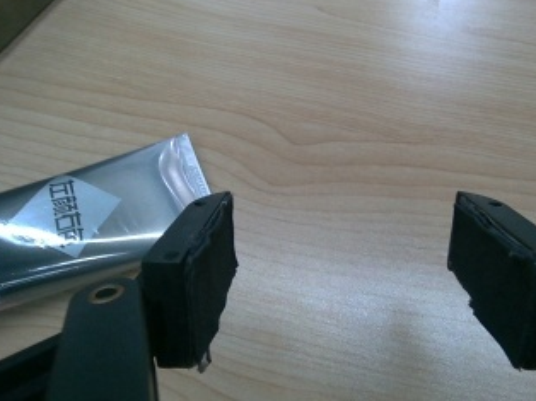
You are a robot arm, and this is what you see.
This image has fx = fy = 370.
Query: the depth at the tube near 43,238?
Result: The camera is 14.1 cm from the tube near 43,238.
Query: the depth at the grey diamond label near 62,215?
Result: The camera is 14.5 cm from the grey diamond label near 62,215.
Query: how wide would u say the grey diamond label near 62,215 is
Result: Probably around 3.0 cm.
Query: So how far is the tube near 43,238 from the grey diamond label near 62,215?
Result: ~1.0 cm
